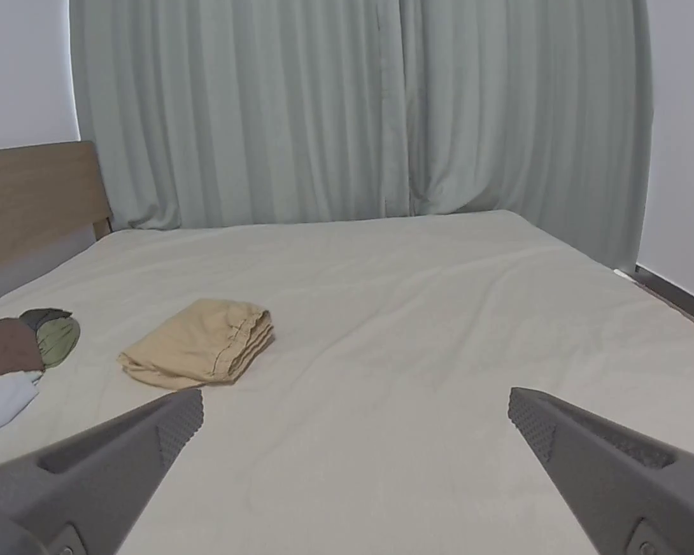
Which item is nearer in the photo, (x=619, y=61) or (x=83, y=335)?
(x=83, y=335)

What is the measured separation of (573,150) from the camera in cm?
125.5

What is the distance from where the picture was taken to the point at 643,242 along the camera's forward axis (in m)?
1.363

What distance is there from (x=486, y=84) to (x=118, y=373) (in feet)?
5.094

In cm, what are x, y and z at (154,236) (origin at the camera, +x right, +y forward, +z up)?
(-87.4, 136.9, 16.5)

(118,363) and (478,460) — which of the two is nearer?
(478,460)

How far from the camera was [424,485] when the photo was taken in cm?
35.3

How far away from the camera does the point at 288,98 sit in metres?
1.259

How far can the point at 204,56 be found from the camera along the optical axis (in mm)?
1137

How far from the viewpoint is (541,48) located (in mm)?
1085

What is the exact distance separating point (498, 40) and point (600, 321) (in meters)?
1.194

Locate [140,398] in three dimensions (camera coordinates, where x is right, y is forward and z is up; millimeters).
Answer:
(-346, 499, -213)

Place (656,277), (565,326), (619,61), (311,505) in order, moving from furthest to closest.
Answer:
(656,277), (619,61), (565,326), (311,505)

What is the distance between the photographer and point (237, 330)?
595 millimetres

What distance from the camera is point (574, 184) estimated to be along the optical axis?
4.373ft

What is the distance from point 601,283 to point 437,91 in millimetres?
975

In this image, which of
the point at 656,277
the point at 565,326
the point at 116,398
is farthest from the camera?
the point at 656,277

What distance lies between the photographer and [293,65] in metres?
1.191

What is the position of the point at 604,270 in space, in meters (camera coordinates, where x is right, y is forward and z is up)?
(0.738, 0.803, -0.001)

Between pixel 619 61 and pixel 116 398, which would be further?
pixel 619 61

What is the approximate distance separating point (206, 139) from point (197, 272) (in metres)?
0.692

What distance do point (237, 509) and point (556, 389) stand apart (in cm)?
46.3

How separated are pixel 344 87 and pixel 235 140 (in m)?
0.530
